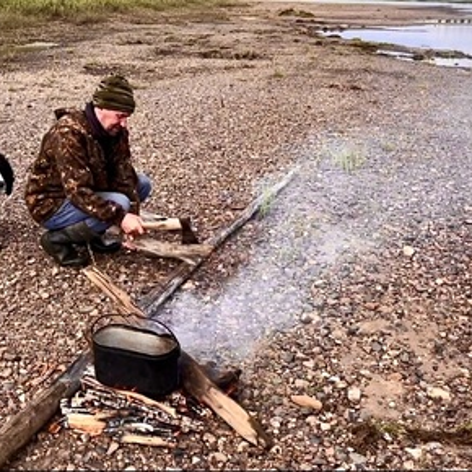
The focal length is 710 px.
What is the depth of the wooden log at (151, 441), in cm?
359.6
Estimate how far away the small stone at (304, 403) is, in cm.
398.2
